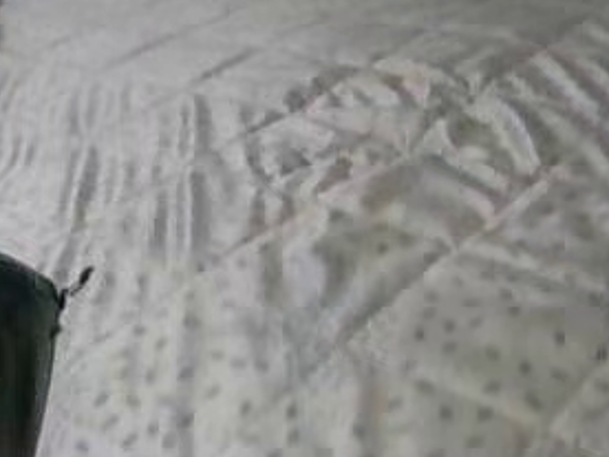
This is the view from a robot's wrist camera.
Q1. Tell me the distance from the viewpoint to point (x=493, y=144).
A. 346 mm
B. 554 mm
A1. B. 554 mm

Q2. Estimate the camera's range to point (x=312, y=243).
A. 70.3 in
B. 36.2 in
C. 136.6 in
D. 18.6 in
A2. D. 18.6 in

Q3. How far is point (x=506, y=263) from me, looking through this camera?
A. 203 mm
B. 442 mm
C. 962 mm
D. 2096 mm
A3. B. 442 mm

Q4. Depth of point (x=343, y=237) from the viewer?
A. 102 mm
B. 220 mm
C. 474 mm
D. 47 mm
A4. C. 474 mm

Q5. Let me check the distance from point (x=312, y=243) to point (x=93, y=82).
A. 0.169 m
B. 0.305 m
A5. B. 0.305 m

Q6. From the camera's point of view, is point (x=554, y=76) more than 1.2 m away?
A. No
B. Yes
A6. A. No

